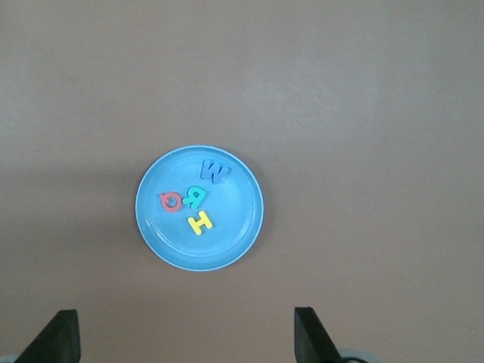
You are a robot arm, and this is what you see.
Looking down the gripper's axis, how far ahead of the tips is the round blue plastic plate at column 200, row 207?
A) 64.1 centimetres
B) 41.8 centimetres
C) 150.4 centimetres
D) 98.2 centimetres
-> B) 41.8 centimetres
